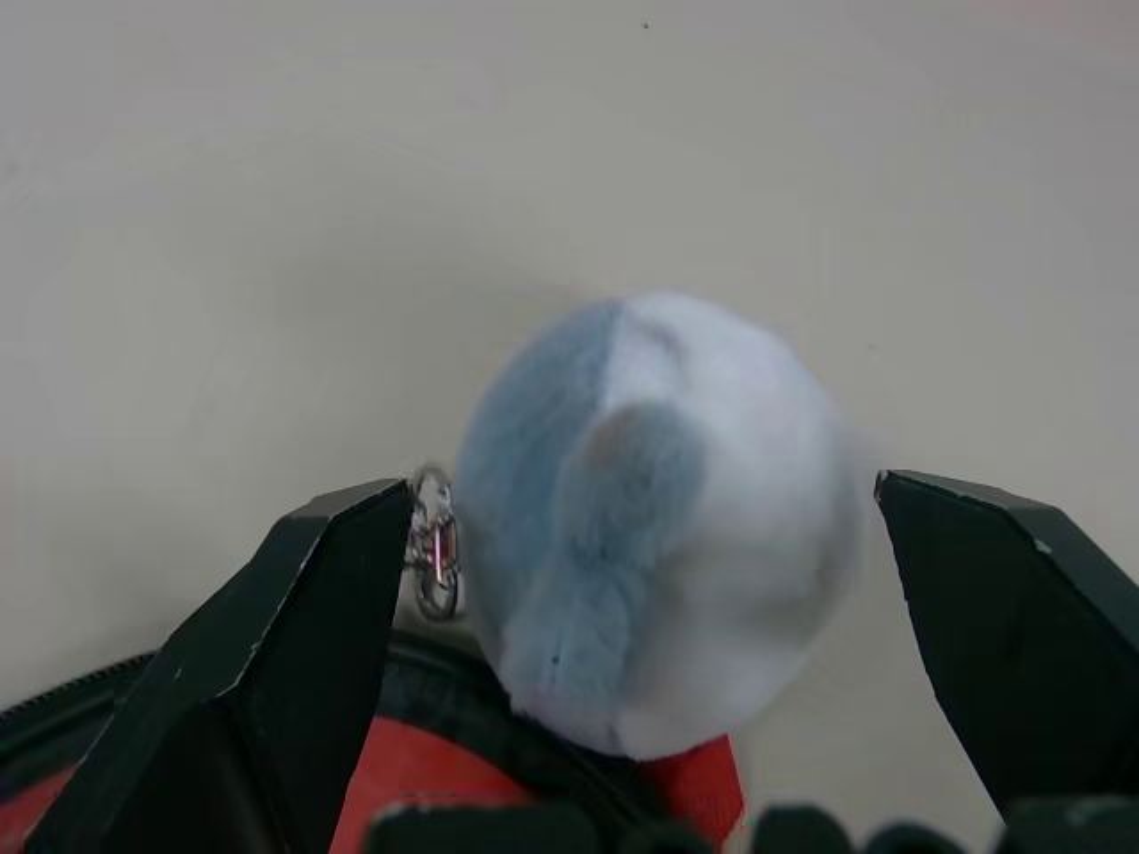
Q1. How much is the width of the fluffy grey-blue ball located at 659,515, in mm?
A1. 61mm

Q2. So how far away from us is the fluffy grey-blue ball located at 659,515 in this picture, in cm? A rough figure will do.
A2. 8cm

